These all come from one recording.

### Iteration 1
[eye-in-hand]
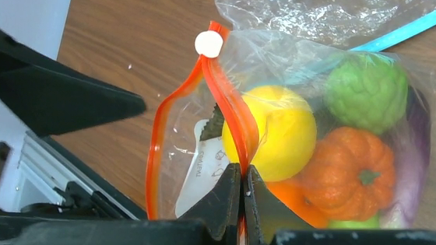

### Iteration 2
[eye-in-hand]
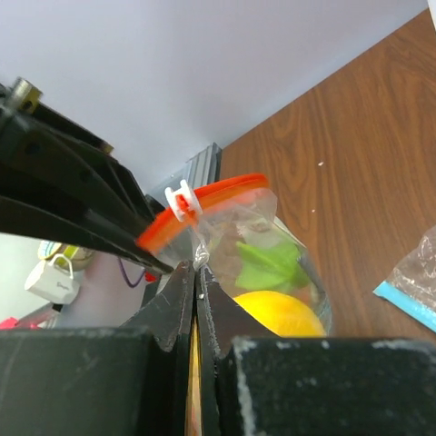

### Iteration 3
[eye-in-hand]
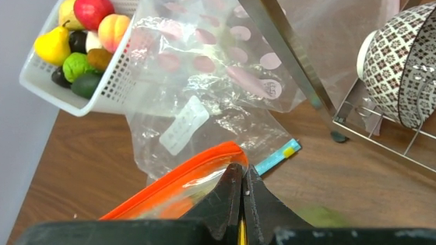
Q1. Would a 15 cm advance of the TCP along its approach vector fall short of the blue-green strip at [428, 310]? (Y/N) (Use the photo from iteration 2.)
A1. N

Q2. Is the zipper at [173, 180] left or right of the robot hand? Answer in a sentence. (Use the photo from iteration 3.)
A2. That's left.

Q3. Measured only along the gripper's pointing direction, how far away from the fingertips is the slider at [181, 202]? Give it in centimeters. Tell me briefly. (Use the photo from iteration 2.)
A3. Approx. 2 cm.

